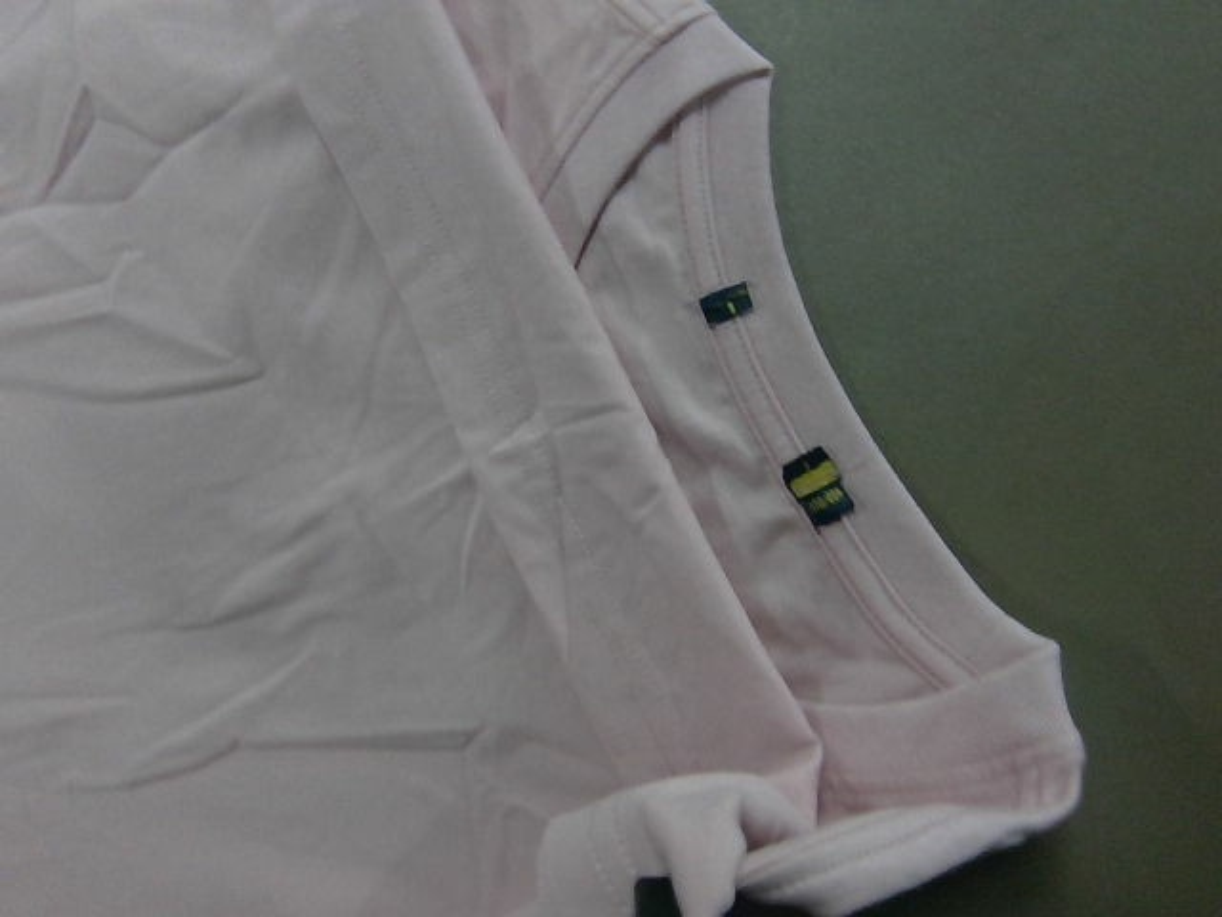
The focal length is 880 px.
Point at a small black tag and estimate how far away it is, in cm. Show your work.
Position in the image: (812, 476)
Opposite edges: (801, 457), (835, 519)
Size in the image = sqrt((835 - 801)^2 + (519 - 457)^2) = 71 px
Physical size: about 1.7 cm
Distance from the camera = focal length * physical size / size in the image = 880 * 1.7 / 71 = 21.1 cm
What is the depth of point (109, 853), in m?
0.26
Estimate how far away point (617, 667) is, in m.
0.22
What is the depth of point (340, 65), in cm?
24.2
